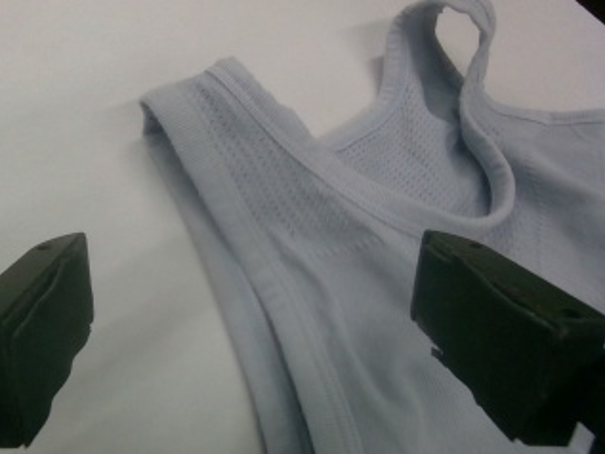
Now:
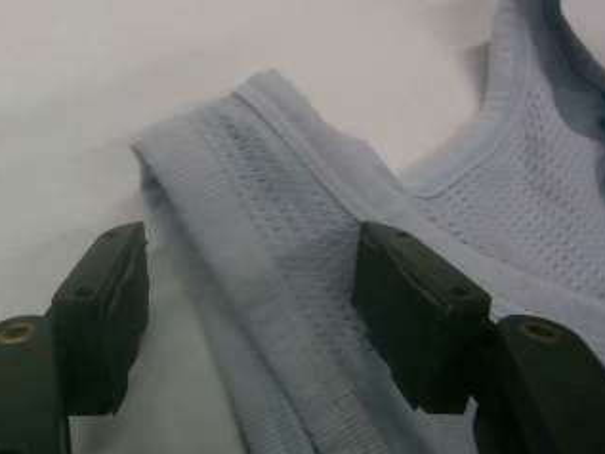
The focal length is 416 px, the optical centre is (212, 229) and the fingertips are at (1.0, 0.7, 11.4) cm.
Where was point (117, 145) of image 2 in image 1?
[120, 109]
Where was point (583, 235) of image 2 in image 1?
[432, 181]
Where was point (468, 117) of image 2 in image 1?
[368, 103]
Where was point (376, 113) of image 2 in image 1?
[304, 100]
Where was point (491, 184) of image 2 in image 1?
[377, 146]
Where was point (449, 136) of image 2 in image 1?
[354, 118]
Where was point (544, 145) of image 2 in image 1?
[412, 123]
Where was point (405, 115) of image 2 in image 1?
[324, 102]
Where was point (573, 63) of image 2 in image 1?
[443, 73]
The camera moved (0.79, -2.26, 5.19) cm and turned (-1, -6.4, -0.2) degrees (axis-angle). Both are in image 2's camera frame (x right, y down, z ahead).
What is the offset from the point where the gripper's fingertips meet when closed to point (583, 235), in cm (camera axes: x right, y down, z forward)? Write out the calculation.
In image 1: (432, 181)
Lens distortion: small
With the camera's turn undone = (432, 181) rotated by (1, 6.4, 0.2) degrees = (496, 171)
Parallax in x = 496 − 583 = -87 px
Pixels from centre = 496 − 212 = 284 px
Depth = (focal length × move right − pixels from centre × move ahead) ÷ parallax = (416 × 0.79 − 284 × 5.19) ÷ (-87) = (328.64 − 1473.96) ÷ (-87) = -1145.32 ÷ (-87) = 13.2 cm
Right of the camera = (x − centre x) × depth ÷ focal length = (583 − 212) × 13.2 ÷ 416 = 11.8 cm
Down from the camera = (y − centre y) × depth ÷ focal length = (235 − 229) × 13.2 ÷ 416 = 0.2 cm
Offset = (right, down, depth) − fingertips = (11.8, 0.2, 13.2) − (1.0, 0.7, 11.4) = (10.8, -0.5, 1.8) cm
Is that point where the fingertips would close? no
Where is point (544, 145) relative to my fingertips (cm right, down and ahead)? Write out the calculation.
In image 1: (412, 123)
Lens distortion: small
With the camera's turn undone = (412, 123) rotated by (1, 6.4, 0.2) degrees = (474, 109)
Parallax in x = 474 − 544 = -70 px
Pixels from centre = 474 − 212 = 262 px
Depth = (focal length × move right − pixels from centre × move ahead) ÷ parallax = (416 × 0.79 − 262 × 5.19) ÷ (-70) = (328.64 − 1359.78) ÷ (-70) = -1031.14 ÷ (-70) = 14.7 cm
Right of the camera ≈ 11.9 cm
Down from the camera ≈ -3.0 cm
Offset = (right, down, depth) − fingertips = (11.9, -3.0, 14.7) − (1.0, 0.7, 11.4) = (10.9, -3.7, 3.3) cm
Is that point where the fingertips would close? no
